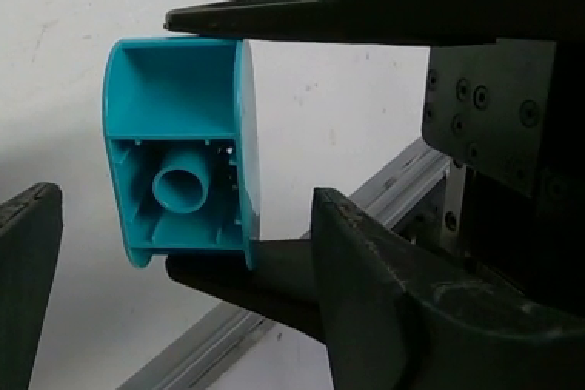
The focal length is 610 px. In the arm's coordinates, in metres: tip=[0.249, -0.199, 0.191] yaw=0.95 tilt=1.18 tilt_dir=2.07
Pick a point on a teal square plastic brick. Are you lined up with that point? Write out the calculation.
Teal square plastic brick: pixel (180, 134)
Going straight down, the gripper lands at: (183, 197)
Offset right in the image ≈ -0.011 m
Offset up in the image ≈ 0.014 m
Image right, in the arm's axes = (cos(yaw), sin(yaw)) = (cos(0.95), sin(0.95)) = (0.582, 0.813)
Image up, in the arm's axes = (-sin(yaw), cos(yaw)) = (-0.813, 0.582)
Move = offset right * image right + offset up * image up = -0.011 * (0.582, 0.813) + 0.014 * (-0.813, 0.582) = (-0.018, -0.001) m
Goal = tip + move = (0.249, -0.199) + (-0.018, -0.001) = (0.231, -0.200) m
Length of the move = sqrt((-0.018)^2 + (-0.001)^2) = 0.018 m
Lined up (within 0.02 m)? 0.018 < 0.02, so yes
